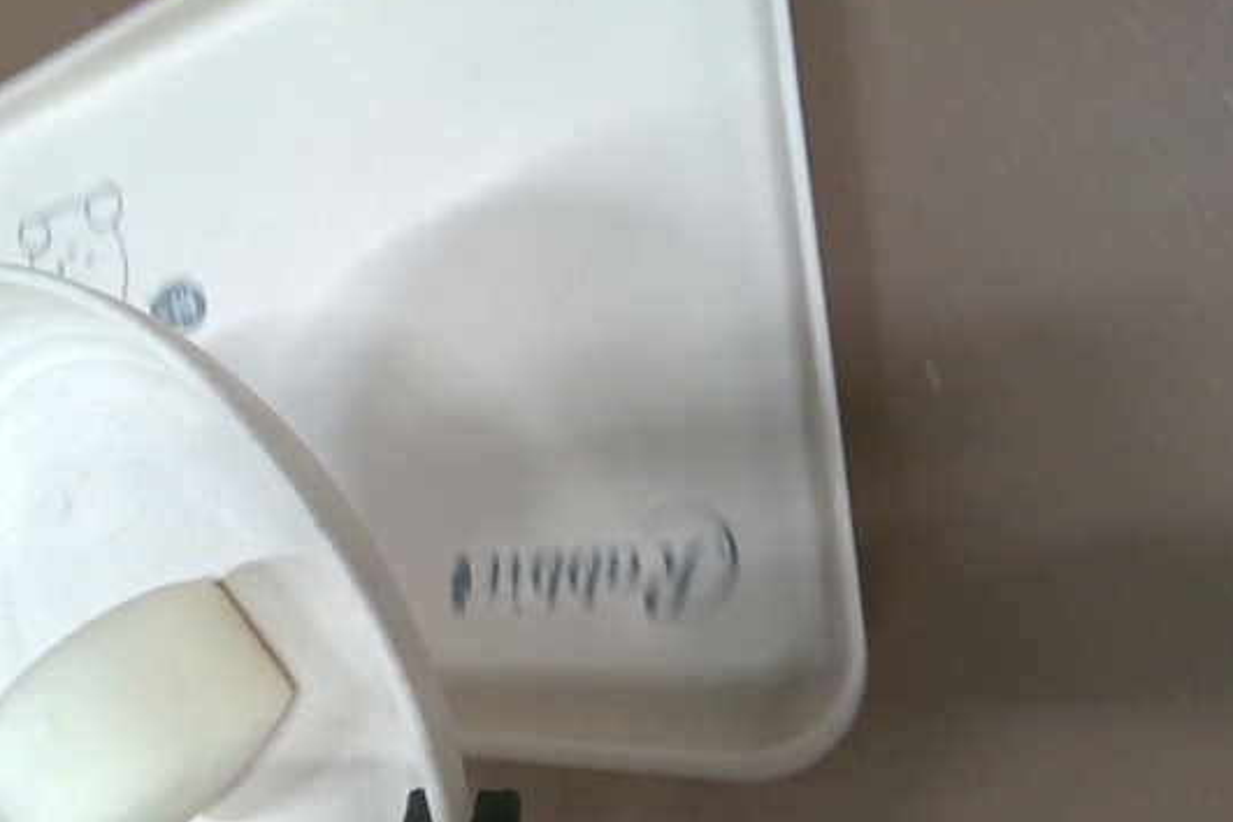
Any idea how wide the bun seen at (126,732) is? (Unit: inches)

1.8 inches

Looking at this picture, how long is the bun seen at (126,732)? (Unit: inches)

2.5 inches

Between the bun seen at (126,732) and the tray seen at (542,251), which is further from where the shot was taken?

the tray

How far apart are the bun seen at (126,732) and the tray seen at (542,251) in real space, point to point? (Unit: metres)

0.144 metres

